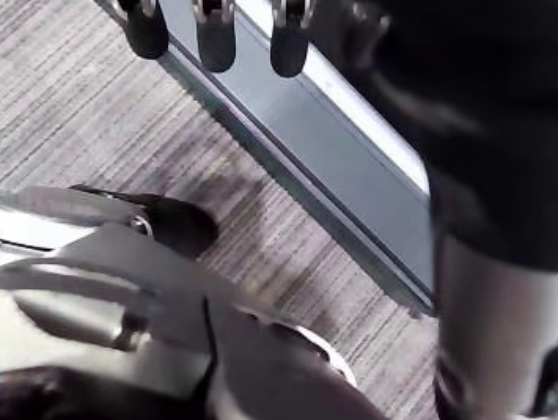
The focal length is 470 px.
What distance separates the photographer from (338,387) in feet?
0.49

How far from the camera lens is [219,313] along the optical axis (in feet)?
0.56

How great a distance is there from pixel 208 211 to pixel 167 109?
0.447 feet

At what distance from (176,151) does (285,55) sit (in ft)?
1.35

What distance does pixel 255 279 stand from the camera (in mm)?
589

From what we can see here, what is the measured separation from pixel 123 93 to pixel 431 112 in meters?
0.56

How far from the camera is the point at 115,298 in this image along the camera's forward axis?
0.556ft

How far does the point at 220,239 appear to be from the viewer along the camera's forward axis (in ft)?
1.91

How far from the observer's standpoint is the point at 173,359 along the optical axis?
138 millimetres

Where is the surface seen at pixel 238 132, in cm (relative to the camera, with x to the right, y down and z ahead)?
(-4.6, -8.7, 52.6)

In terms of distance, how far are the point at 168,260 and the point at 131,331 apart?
4.69 inches

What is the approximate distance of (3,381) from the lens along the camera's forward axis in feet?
0.42

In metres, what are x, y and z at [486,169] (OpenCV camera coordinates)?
(0.031, -0.006, 0.071)

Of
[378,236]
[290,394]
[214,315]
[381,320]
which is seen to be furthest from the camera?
[381,320]

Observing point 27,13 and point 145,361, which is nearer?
point 145,361

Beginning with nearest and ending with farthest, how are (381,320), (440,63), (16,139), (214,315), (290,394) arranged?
(440,63) < (290,394) < (214,315) < (16,139) < (381,320)

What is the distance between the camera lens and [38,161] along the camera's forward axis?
21.68 inches

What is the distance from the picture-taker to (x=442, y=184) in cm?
7.9

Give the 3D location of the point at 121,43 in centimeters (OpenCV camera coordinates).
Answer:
(-19.5, -20.7, 57.3)

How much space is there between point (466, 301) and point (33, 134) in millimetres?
572

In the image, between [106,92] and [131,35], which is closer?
[131,35]

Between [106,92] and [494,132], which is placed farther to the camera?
[106,92]

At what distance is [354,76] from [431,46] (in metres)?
0.42
